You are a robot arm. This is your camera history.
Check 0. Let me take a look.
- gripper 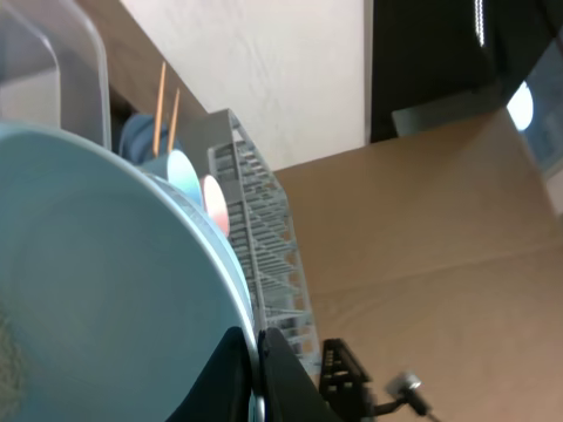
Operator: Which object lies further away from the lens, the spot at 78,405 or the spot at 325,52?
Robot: The spot at 325,52 is deeper.
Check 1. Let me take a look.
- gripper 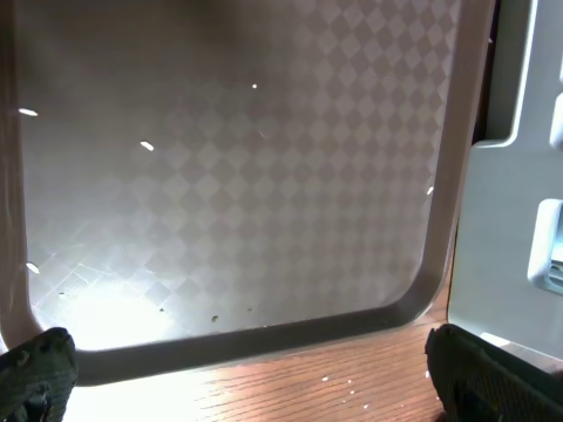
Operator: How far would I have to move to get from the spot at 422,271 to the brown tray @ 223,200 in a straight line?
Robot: Around 0.179m.
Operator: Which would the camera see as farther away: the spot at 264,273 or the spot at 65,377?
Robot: The farther one is the spot at 264,273.
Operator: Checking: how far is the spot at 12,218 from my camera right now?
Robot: Close to 0.165m.
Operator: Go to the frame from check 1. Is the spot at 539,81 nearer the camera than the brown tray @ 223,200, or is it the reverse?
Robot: It looks like the brown tray @ 223,200 is nearer.
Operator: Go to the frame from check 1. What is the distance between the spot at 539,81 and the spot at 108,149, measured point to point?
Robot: Around 0.286m.
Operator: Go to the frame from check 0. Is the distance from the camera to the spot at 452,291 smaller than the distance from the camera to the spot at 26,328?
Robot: No.
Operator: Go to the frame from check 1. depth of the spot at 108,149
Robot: Approximately 0.183m.
